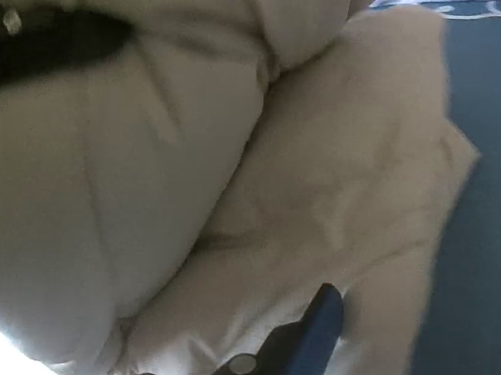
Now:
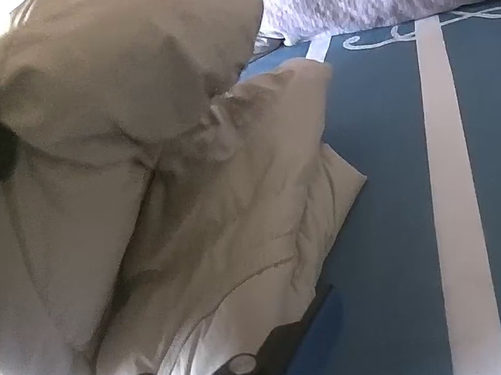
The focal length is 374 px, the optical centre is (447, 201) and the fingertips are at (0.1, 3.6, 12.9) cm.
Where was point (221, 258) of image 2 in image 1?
[337, 229]
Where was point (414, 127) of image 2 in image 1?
out of view
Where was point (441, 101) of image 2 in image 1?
out of view
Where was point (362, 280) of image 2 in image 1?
[480, 272]
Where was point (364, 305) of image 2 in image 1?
[482, 301]
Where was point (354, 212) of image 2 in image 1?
[469, 193]
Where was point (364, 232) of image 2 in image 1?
[480, 217]
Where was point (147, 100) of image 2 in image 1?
out of view
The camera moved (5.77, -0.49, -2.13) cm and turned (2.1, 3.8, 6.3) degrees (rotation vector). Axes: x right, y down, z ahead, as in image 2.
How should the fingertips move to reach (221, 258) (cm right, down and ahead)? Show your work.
In image 1: (337, 229)
Lens distortion: too large to triangulate
Estimated depth ≈ 13.8 cm
Right of the camera ≈ -9.7 cm
Down from the camera ≈ 2.5 cm
Offset = (right, down, depth) - fingertips = (-9.7, 2.5, 13.8) - (0.1, 3.6, 12.9) = (-9.8, -1.1, 0.9) cm
If I closed now, would that point be between the fingertips? no
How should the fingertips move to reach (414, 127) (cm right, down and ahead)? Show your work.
In image 1: out of view, so can't triangulate
Estimated depth ≈ 28.5 cm
Right of the camera = (x - centre x) · depth / focal length = (414 - 447) · 28.5 / 374 = -2.5 cm
Down from the camera = (y - centre y) · depth / focal length = (127 - 201) · 28.5 / 374 = -5.6 cm
Offset = (right, down, depth) - fingertips = (-2.5, -5.6, 28.5) - (0.1, 3.6, 12.9) = (-2.6, -9.2, 15.6) cm
If I closed now, would that point be between the fingertips? no
